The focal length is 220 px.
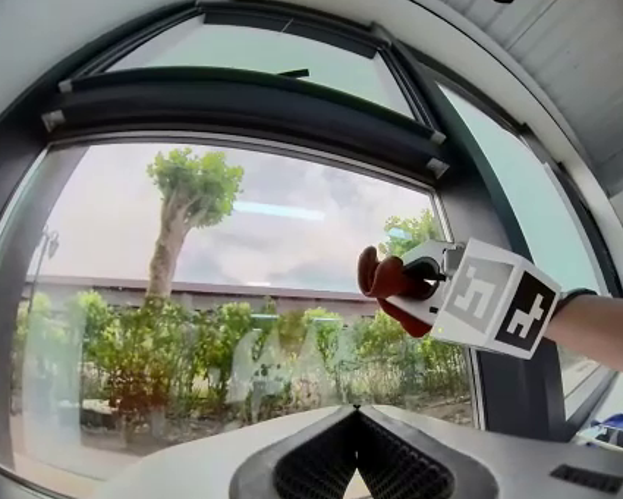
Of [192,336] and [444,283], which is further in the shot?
[192,336]

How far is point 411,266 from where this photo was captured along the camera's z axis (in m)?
0.253

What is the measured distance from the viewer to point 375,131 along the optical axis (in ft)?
1.350

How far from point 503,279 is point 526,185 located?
1241mm

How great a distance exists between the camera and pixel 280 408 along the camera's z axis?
0.250 meters

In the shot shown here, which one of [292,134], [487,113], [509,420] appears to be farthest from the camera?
[487,113]

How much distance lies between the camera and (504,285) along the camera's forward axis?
109 millimetres

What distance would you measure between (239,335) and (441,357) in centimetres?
33.5

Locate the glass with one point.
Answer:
(176,317)

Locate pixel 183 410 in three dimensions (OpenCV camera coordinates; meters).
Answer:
(-0.177, 0.197, 0.229)

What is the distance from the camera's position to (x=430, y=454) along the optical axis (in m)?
0.044

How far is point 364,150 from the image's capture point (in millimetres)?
435

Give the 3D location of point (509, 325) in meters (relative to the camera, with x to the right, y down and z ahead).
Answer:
(0.130, 0.045, 0.104)

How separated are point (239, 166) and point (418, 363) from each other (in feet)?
1.522

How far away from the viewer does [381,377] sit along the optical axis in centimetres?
28.6

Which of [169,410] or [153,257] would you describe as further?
[153,257]

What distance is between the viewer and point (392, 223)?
0.421 m

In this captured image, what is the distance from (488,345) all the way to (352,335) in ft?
0.732
